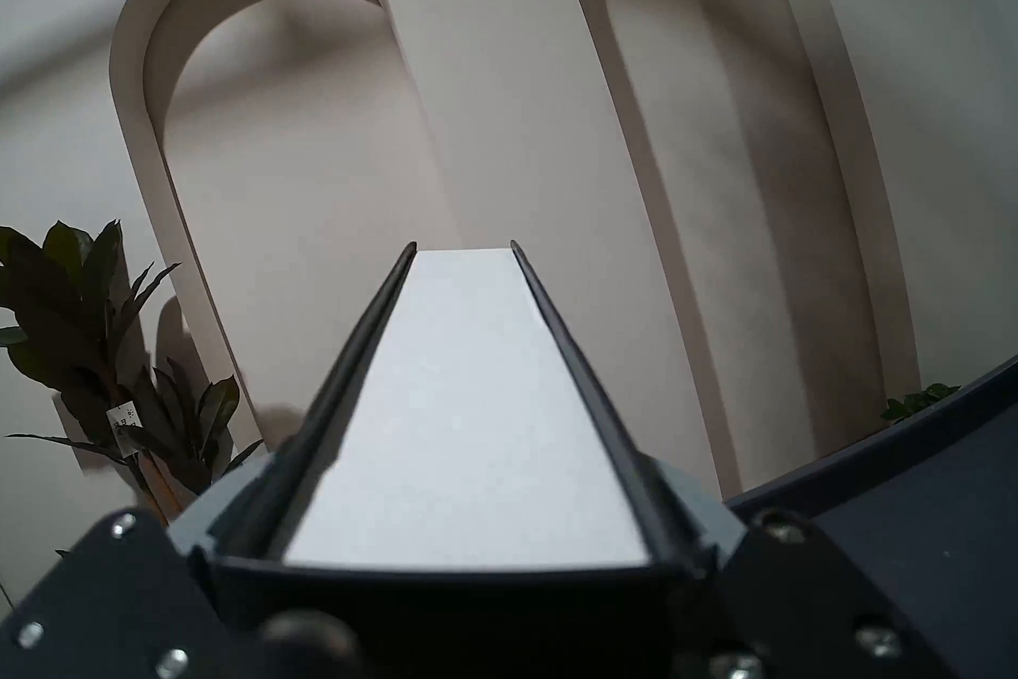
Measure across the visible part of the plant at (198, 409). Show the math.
Actual span ≈ 27.2 cm
Endpoints: (156, 457), (226, 378)
Apparent span = √((226 − 156)² + (457 − 378)²) = 106 px
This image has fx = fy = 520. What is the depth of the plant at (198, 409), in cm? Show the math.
Depth = focal length × actual span / apparent span = 520 × 27.2 / 106 = 133.4 cm
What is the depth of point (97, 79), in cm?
129.8
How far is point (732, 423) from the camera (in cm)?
168.7
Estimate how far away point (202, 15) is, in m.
1.481
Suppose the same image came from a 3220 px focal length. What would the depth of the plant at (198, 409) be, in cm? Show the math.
Depth = focal length × actual span / apparent span = 3220 × 27.2 / 106 = 826.3 cm
